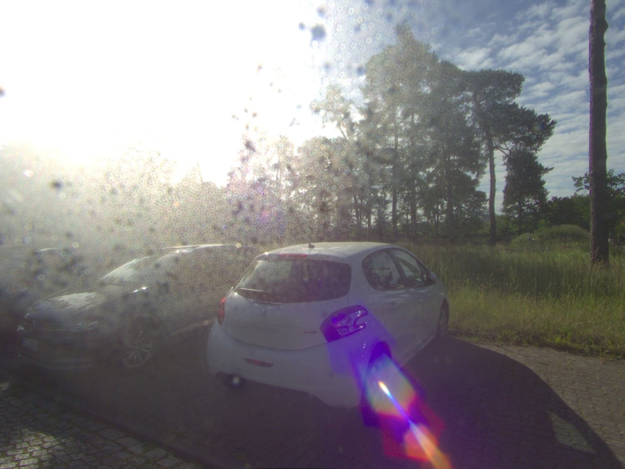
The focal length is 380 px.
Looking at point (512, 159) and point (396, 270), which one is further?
point (512, 159)

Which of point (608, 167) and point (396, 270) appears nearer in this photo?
point (396, 270)

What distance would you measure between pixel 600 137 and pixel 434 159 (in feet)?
115

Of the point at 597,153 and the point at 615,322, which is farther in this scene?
the point at 597,153

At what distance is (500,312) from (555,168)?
41315mm

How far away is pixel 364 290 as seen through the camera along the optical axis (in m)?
3.37

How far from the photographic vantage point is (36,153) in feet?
59.3

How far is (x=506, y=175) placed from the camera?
43451mm

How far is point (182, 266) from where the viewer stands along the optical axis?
5296 mm

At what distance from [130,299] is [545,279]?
28.6 feet

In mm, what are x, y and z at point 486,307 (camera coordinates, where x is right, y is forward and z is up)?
(3012, 6817, -1231)

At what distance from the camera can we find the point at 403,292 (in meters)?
4.02

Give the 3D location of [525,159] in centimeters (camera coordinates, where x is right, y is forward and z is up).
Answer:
(2318, 4328, 782)

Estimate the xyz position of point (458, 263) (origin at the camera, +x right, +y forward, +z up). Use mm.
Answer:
(3534, 9494, -685)

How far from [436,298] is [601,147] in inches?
442

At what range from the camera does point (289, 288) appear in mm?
3526

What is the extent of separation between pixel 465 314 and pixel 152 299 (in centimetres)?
494

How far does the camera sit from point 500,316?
247 inches

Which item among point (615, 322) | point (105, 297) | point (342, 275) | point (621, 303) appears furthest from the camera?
point (621, 303)

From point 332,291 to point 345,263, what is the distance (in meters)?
0.30

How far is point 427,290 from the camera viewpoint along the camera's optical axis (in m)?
4.73

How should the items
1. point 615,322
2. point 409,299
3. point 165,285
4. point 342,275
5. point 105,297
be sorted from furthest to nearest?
point 615,322
point 165,285
point 105,297
point 409,299
point 342,275

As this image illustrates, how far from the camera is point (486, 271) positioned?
1036 centimetres
